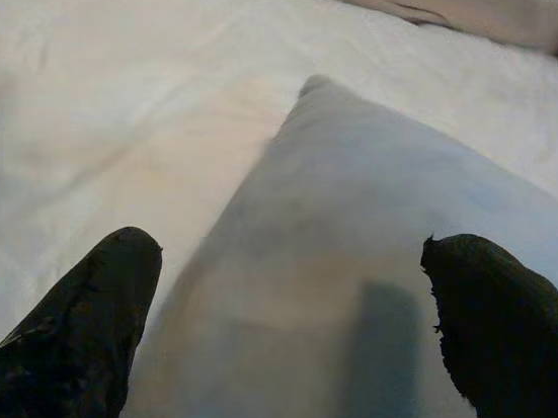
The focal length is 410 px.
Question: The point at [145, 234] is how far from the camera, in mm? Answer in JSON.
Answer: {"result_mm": 103}

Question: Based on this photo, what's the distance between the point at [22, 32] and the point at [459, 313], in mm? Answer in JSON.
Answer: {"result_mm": 329}

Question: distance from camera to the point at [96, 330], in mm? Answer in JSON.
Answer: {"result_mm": 67}

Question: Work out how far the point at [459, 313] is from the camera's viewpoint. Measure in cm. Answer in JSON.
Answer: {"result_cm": 8.9}

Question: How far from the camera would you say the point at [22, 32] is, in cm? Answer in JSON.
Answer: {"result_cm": 28.6}

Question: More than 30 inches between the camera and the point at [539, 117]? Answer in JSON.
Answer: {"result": false}

